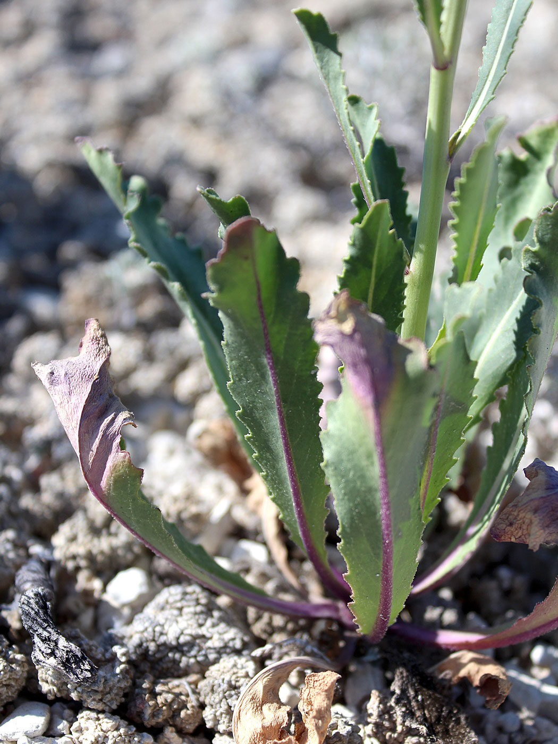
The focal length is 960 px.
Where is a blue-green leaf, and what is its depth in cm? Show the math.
Position in the image: (375, 457)
Edges: (364, 305), (381, 635)
Apparent span = √((381 − 364)² + (635 − 305)²) = 330 px
True span ≈ 4.4 cm
Distance = focal length × true span / apparent span = 960 × 4.4 / 330 = 12.8 cm
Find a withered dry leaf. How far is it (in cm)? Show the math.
Position in the image: (91, 411)
Edges: (86, 321), (111, 513)
Apparent span = √((111 − 86)² + (513 − 321)²) = 194 px
True span ≈ 2.9 cm
Distance = focal length × true span / apparent span = 960 × 2.9 / 194 = 14.4 cm
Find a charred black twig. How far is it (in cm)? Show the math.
Position in the image: (45, 625)
Edges: (22, 567), (75, 682)
Apparent span = √((75 − 22)² + (682 − 567)²) = 127 px
True span ≈ 2.0 cm
Distance = focal length × true span / apparent span = 960 × 2.0 / 127 = 15.1 cm
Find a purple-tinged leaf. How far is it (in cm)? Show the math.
Position in the image: (276, 378)
Edges: (240, 220), (332, 592)
Apparent span = √((332 − 240)² + (592 − 220)²) = 383 px
True span ≈ 5.7 cm
Distance = focal length × true span / apparent span = 960 × 5.7 / 383 = 14.3 cm
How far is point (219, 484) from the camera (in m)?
0.204
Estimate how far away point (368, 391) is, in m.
0.123
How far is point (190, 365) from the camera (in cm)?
23.9
